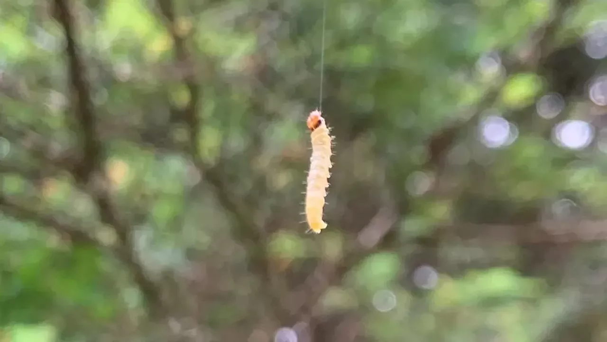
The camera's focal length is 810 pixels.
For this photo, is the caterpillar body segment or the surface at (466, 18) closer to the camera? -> The caterpillar body segment
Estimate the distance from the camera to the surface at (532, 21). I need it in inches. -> 7.1 in
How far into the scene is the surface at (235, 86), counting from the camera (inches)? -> 7.1 in
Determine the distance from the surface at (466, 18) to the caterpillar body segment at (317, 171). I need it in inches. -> 2.2 in
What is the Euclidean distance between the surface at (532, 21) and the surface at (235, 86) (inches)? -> 2.7 in
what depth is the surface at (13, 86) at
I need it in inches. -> 6.7 in
